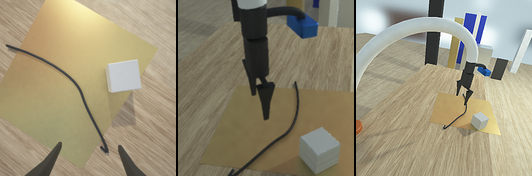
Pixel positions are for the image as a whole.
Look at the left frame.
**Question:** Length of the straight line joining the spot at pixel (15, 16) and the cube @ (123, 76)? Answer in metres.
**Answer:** About 0.316 m.

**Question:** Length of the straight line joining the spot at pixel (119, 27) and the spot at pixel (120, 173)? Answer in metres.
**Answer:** About 0.369 m.

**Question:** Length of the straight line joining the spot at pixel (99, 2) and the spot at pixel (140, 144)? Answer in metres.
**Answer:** About 1.035 m.

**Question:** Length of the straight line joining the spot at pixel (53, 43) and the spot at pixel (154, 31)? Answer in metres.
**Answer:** About 0.910 m.

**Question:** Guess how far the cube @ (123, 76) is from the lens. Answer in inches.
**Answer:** Maybe 8.1 in.

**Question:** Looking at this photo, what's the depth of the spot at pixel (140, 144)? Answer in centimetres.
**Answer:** 26.6 cm.

